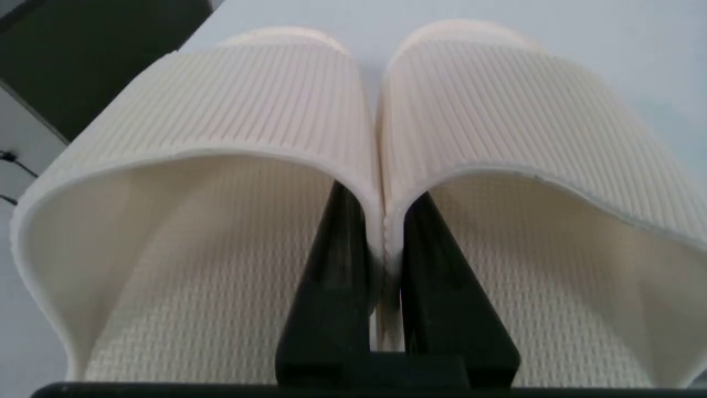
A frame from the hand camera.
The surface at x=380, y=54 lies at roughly 390 mm from the camera.
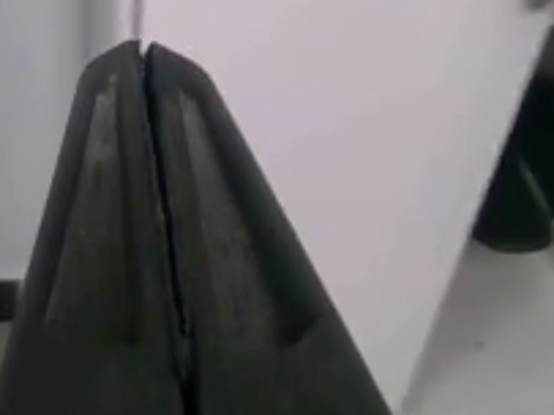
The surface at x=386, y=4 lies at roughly 504 mm from the camera.
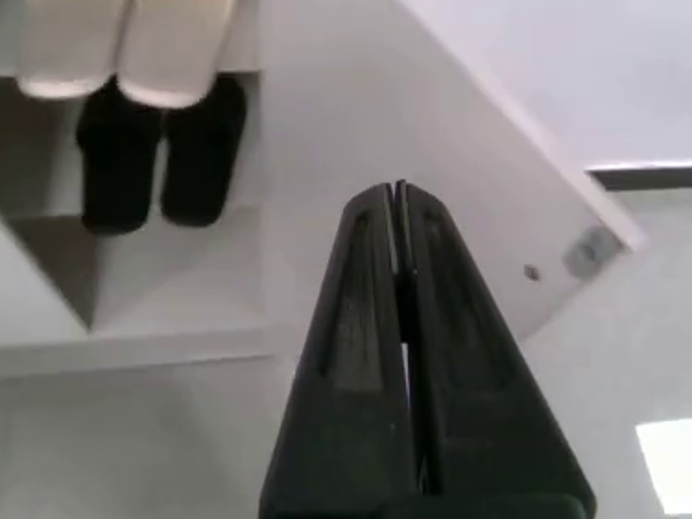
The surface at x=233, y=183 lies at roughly 742 mm from the camera.
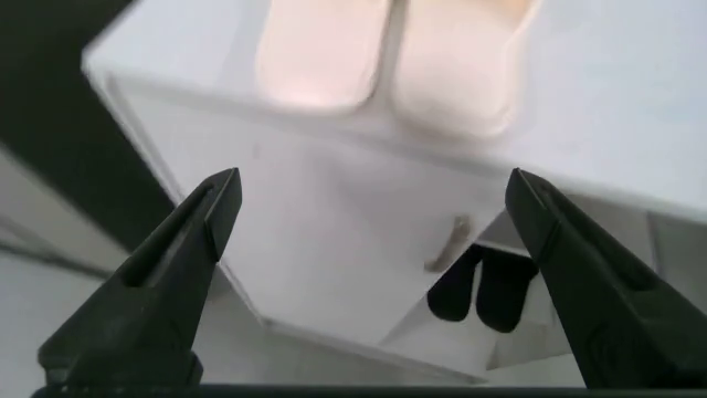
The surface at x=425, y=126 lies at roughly 249 mm from the camera.
